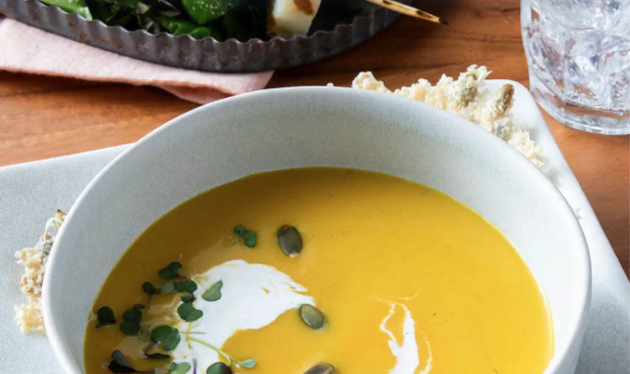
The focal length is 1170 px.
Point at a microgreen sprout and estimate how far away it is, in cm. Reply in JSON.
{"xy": [225, 355], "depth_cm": 35.8}
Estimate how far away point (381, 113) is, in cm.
39.4
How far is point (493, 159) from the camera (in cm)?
37.5
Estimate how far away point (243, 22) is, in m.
0.534
